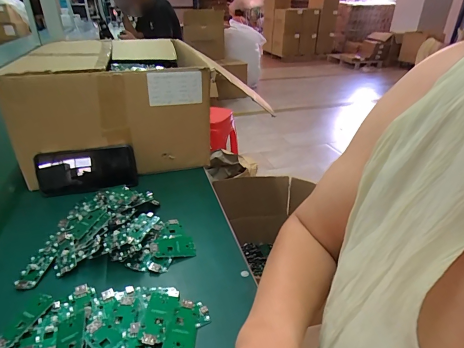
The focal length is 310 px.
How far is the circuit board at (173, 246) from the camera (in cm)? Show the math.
Opposite edges: (150, 247), (194, 246)
Physical size ~ 6.4 cm
Size in pixels = sqrt((194 - 150)**2 + (247 - 246)**2) = 44 px
Depth = focal length * physical size / size in pixels = 310 * 6.4 / 44 = 45.1 cm
